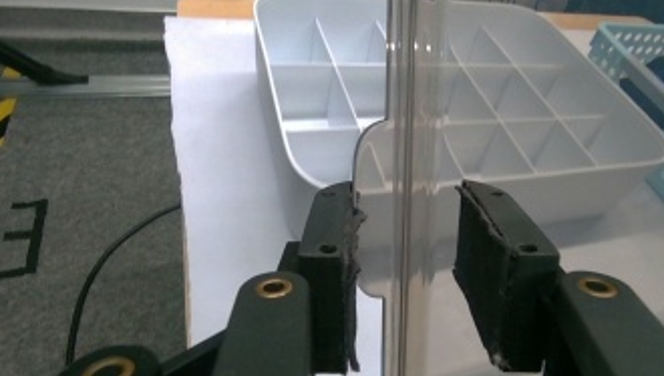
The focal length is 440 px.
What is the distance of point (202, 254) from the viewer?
0.299 meters

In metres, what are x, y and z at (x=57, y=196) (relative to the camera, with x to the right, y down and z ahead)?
(-0.638, 0.019, 1.061)

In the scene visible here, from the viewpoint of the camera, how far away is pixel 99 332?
873 mm

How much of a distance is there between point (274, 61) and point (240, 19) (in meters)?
0.151

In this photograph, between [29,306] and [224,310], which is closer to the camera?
[224,310]

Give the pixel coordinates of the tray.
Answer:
(500, 121)

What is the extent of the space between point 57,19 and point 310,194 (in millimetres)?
1533

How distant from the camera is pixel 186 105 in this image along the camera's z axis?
394mm

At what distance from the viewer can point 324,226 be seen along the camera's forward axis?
0.088 metres

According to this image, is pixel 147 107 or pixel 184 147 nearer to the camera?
pixel 184 147

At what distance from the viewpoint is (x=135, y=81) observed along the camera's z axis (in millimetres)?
1345

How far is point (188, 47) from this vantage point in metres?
0.451

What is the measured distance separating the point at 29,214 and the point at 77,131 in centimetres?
27.2

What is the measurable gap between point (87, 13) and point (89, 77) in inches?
10.69

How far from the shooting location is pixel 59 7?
4.594 ft

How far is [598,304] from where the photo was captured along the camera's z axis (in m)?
0.062

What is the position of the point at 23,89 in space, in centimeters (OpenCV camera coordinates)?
(-84.5, -27.0, 125.8)

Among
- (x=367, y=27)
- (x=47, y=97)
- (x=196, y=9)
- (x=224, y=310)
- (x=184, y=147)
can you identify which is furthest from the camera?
(x=47, y=97)
